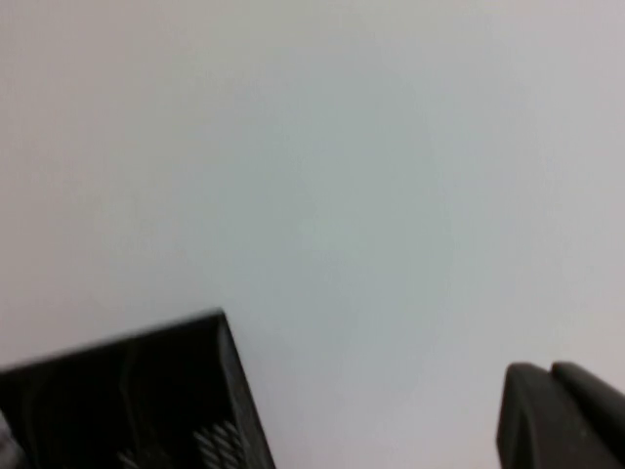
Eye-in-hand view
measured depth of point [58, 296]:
54.0 centimeters.
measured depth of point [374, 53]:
52.2 centimeters.
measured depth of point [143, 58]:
51.5 centimeters.
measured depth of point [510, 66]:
52.8 centimeters.
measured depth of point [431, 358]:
58.9 centimeters.
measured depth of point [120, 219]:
52.8 centimeters.
